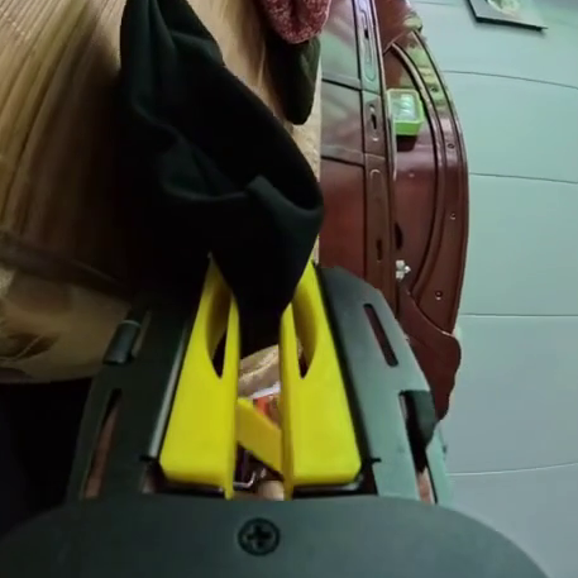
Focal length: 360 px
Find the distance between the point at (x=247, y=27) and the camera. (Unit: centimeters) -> approximately 57.6cm
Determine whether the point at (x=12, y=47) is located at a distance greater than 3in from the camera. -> yes
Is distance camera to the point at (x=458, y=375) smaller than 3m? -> yes
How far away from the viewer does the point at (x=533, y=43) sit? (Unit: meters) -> approximately 1.433m
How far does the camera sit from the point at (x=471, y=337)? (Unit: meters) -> approximately 1.275m
